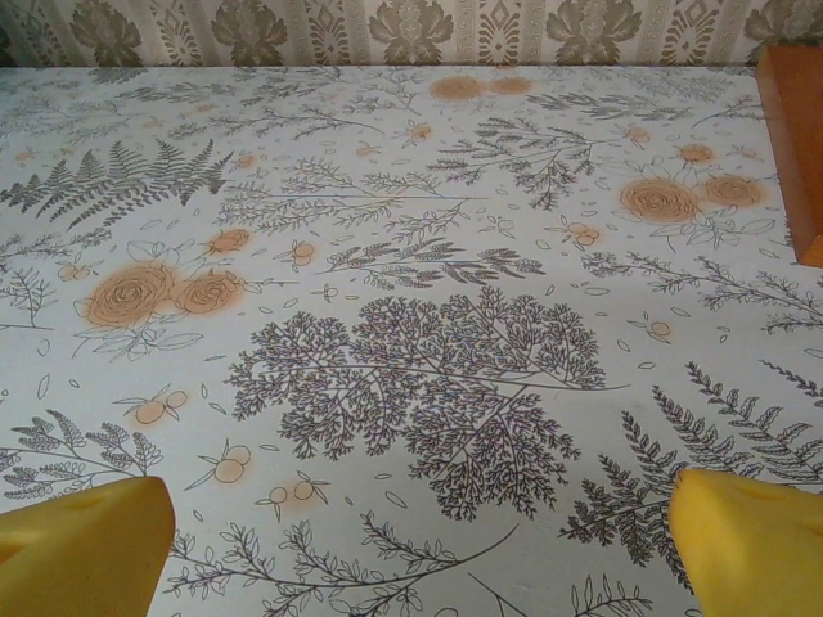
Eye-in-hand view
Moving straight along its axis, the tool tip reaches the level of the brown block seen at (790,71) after 28.7 cm.
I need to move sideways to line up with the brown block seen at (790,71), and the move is 24.6 cm right.
